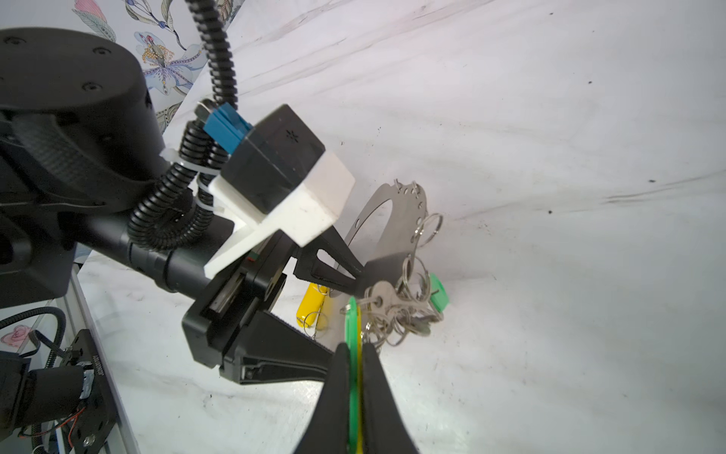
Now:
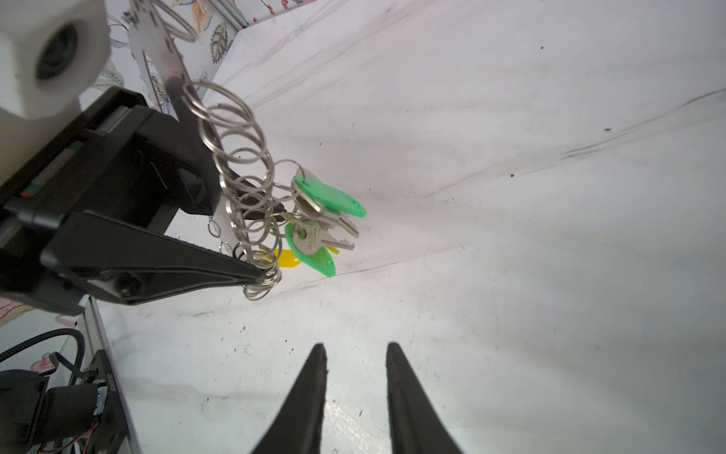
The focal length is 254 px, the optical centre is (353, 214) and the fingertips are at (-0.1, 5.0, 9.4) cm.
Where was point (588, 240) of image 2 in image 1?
[623, 289]
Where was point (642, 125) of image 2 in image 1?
[687, 182]
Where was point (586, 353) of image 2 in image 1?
[613, 399]
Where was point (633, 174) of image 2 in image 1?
[674, 231]
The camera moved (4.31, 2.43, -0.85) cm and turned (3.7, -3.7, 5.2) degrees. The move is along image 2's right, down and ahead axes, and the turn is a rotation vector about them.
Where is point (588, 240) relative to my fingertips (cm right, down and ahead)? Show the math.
Match in image 1: (623, 289)
Lens distortion: small
With the camera's turn undone = (623, 289) rotated by (-3.7, 3.7, -5.2) degrees = (674, 286)
Disparity in x = 674 − 588 = 86 px
Pixels from centre = 674 − 353 = 321 px
Depth = (focal length × move right − pixels from centre × move ahead) / disparity = (254 × 4.31 − 321 × (-0.85)) / 86 = (1094.74 − (-272.85)) / 86 = 1367.59 / 86 = 15.9 cm
Right of the camera = (x − centre x) × depth / focal length = (588 − 353) × 15.9 / 254 = 14.7 cm
Down from the camera = (y − centre y) × depth / focal length = (240 − 214) × 15.9 / 254 = 1.6 cm
Offset = (right, down, depth) − fingertips = (14.7, 1.6, 15.9) − (-0.1, 5.0, 9.4) = (14.8, -3.4, 6.5) cm
If I closed now, would that point be between the fingertips? no
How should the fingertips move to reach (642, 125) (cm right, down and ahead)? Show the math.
Match in image 1: (687, 182)
Lens distortion: small
With the camera's turn undone = (687, 182) rotated by (-3.7, 3.7, -5.2) degrees = (728, 163)
Disparity in x = 728 − 642 = 86 px
Pixels from centre = 728 − 353 = 375 px
Depth = (focal length × move right − pixels from centre × move ahead) / disparity = (254 × 4.31 − 375 × (-0.85)) / 86 = (1094.74 − (-318.75)) / 86 = 1413.49 / 86 = 16.4 cm
Right of the camera ≈ 18.7 cm
Down from the camera ≈ -5.3 cm
Offset = (right, down, depth) − fingertips = (18.7, -5.3, 16.4) − (-0.1, 5.0, 9.4) = (18.8, -10.3, 7.0) cm
If I closed now, would that point be between the fingertips? no
